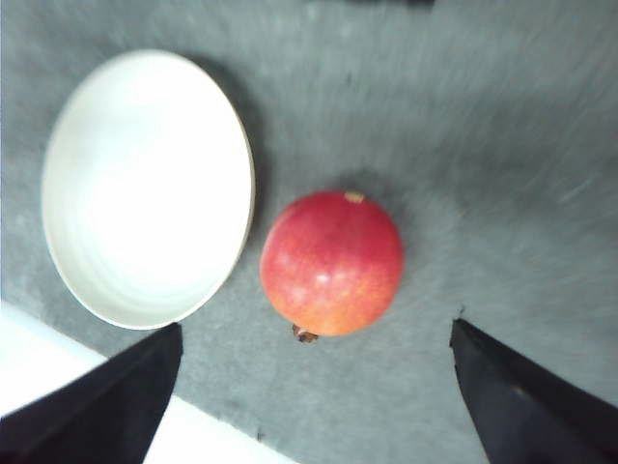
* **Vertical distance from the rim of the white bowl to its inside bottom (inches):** 0.9 inches
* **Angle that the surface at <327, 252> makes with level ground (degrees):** 19 deg
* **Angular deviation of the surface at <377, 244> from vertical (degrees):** 34 deg
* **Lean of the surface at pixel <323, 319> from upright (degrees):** 49 deg
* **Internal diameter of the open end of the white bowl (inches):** 7.6 inches
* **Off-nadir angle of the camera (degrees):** 25 deg
